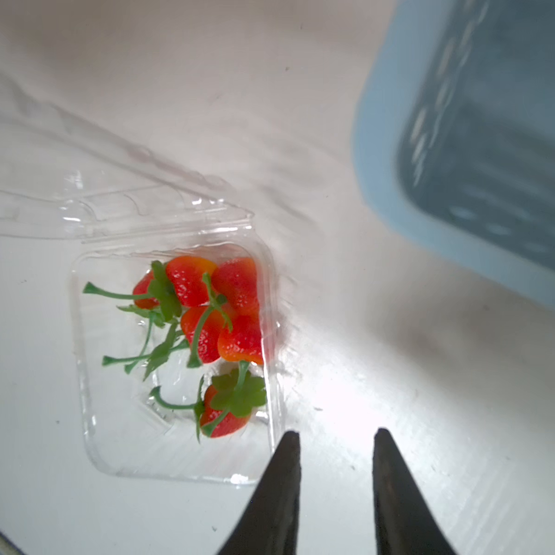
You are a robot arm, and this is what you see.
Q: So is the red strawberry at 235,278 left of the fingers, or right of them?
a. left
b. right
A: a
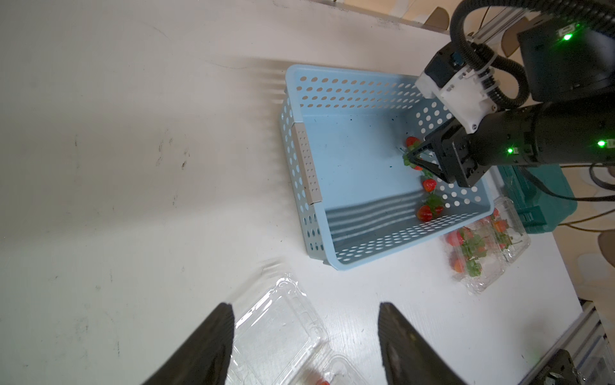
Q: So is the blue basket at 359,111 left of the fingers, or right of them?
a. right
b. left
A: a
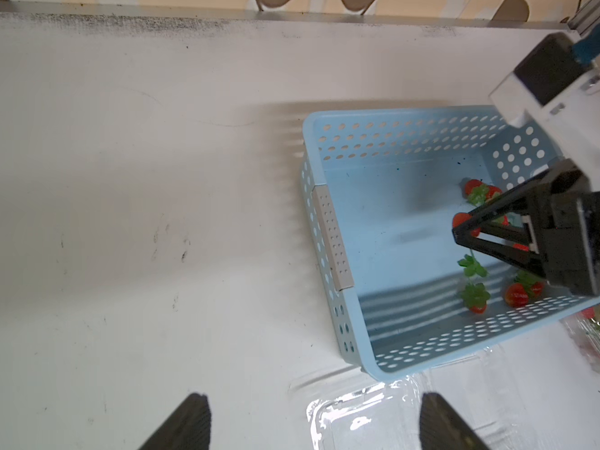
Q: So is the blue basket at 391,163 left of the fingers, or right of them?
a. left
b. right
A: b
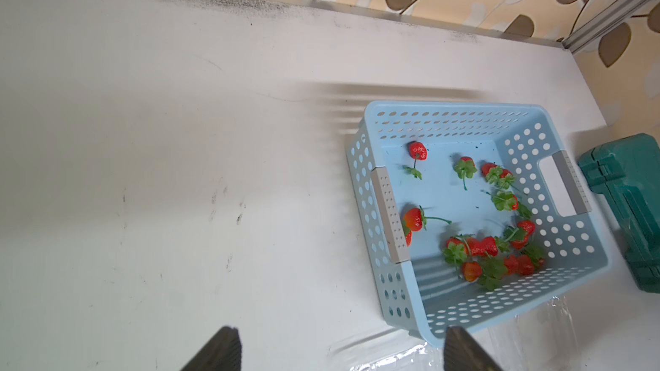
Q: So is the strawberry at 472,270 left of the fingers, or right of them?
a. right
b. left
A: a
